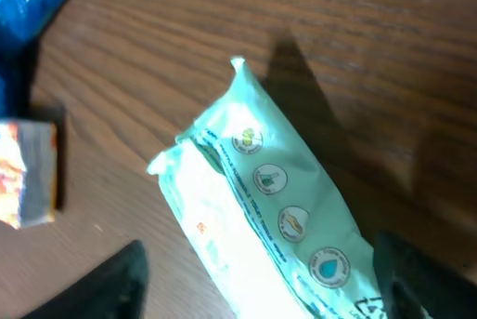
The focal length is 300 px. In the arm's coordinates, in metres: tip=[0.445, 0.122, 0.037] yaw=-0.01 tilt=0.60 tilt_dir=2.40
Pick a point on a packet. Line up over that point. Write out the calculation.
Packet: pixel (264, 206)
Where the gripper would land: (270, 246)
Gap right in the picture ≈ -0.004 m
Gap up in the picture ≈ 0.013 m
Picture right, in the arm's axes = (cos(yaw), sin(yaw)) = (cos(-0.01), sin(-0.01)) = (1.000, -0.010)
Picture up, in the arm's axes = (-sin(yaw), cos(yaw)) = (0.010, 1.000)
Move = gap right × picture right + gap up × picture up = -0.004 × (1.000, -0.010) + 0.013 × (0.010, 1.000) = (-0.004, 0.013) m
Target = tip + move = (0.445, 0.122) + (-0.004, 0.013) = (0.441, 0.135) m
Length of the move = √((-0.004)² + 0.013²) = 0.014 m
Lined up before moving (within 0.02 m)? 0.014 < 0.02, so yes
